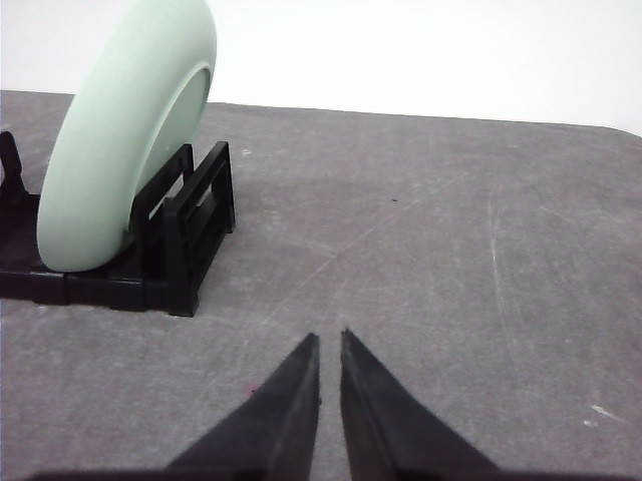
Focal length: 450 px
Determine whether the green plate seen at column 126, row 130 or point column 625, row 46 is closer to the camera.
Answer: the green plate seen at column 126, row 130
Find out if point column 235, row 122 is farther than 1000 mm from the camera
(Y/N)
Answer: N
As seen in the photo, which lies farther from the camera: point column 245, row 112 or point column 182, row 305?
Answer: point column 245, row 112
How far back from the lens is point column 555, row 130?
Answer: 669 mm
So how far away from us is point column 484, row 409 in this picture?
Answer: 250 mm
